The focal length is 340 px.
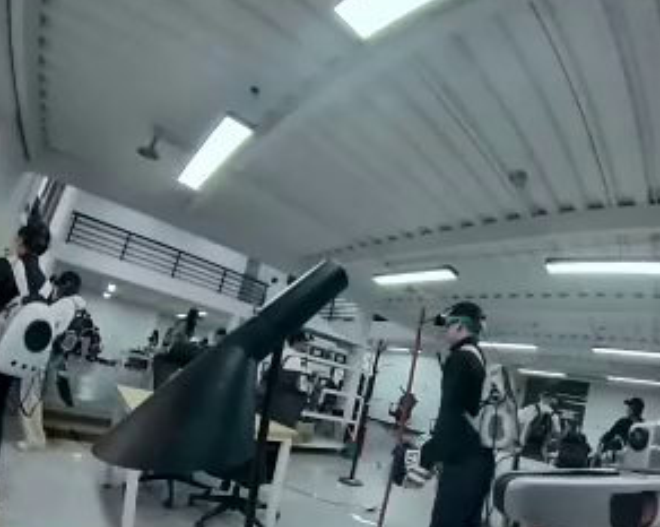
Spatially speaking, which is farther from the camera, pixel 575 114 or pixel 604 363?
pixel 604 363

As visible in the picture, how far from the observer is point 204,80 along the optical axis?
7.762 feet

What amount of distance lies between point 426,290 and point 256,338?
4.836 m

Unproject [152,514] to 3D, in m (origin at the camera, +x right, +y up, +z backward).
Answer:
(-1.191, -1.486, -1.653)

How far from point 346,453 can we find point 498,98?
15.422 feet

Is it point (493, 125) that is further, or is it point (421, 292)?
point (421, 292)

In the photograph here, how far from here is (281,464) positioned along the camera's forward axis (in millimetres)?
1913

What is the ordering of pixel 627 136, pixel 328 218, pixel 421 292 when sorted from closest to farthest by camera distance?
pixel 627 136
pixel 328 218
pixel 421 292

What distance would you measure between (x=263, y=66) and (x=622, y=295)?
428.5 cm

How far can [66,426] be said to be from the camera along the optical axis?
2.720 metres

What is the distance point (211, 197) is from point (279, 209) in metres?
0.832

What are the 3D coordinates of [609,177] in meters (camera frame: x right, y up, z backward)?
(1.896, 0.733, -2.026)

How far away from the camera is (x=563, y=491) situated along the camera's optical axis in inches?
4.92

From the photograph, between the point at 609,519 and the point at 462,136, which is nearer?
the point at 609,519

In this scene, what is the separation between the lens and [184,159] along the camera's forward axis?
3.359m

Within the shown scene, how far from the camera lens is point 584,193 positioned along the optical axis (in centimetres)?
227.0

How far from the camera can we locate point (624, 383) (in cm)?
385.1

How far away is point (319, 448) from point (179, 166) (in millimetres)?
4126

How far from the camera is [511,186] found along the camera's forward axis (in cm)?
252.9

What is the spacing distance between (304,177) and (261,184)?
54.1 cm

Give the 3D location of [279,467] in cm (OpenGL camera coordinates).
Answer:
(-35.7, -127.1, -190.2)

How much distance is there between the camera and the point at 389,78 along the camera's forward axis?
2040mm

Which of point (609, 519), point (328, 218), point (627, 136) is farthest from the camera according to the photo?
point (328, 218)
